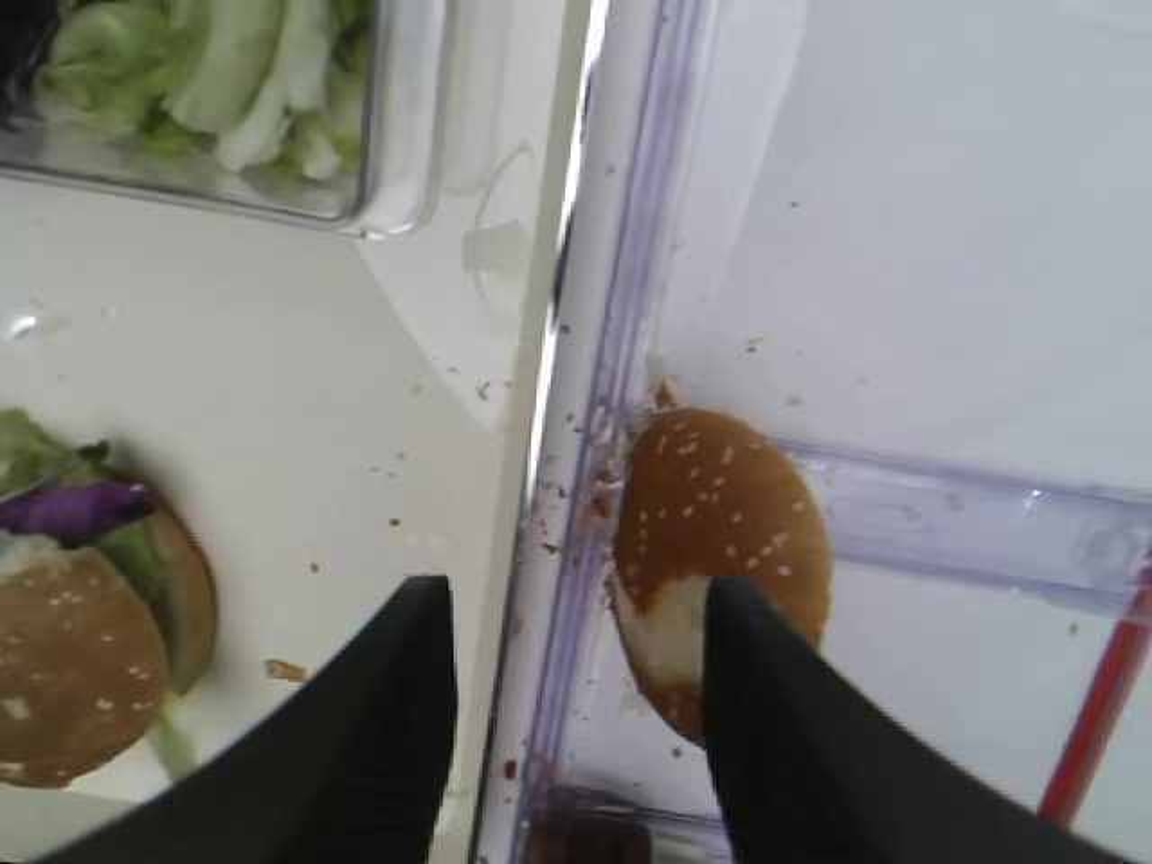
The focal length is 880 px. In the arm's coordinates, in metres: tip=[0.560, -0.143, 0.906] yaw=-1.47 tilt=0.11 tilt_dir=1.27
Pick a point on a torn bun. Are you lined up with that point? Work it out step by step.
Torn bun: pixel (720, 557)
Where the gripper would land: (628, 365)
Gap right in the picture ≈ 0.024 m
Gap up in the picture ≈ -0.023 m
Picture right, in the arm's axes = (cos(yaw), sin(yaw)) = (cos(-1.47), sin(-1.47)) = (0.101, -0.995)
Picture up, in the arm's axes = (-sin(yaw), cos(yaw)) = (0.995, 0.101)
Move = gap right · picture right + gap up · picture up = 0.024 · (0.101, -0.995) + (-0.023) · (0.995, 0.101) = (-0.020, -0.026) m
New position = tip + move = (0.560, -0.143) + (-0.020, -0.026) = (0.540, -0.169) m
Length of the move = √((-0.020)² + (-0.026)²) = 0.033 m
Lined up (within 0.02 m)? 0.033 ≥ 0.02, so no
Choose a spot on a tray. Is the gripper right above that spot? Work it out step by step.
Tray: pixel (359, 416)
Where the gripper would land: (628, 365)
Gap right in the picture ≈ -0.077 m
Gap up in the picture ≈ -0.016 m
Picture right, in the arm's axes = (cos(yaw), sin(yaw)) = (cos(-1.47), sin(-1.47)) = (0.101, -0.995)
Picture up, in the arm's axes = (-sin(yaw), cos(yaw)) = (0.995, 0.101)
Move = gap right · picture right + gap up · picture up = -0.077 · (0.101, -0.995) + (-0.016) · (0.995, 0.101) = (-0.024, 0.075) m
New position = tip + move = (0.560, -0.143) + (-0.024, 0.075) = (0.536, -0.068) m
Length of the move = √((-0.024)² + 0.075²) = 0.079 m
Lined up (within 0.02 m)? 0.079 ≥ 0.02, so no
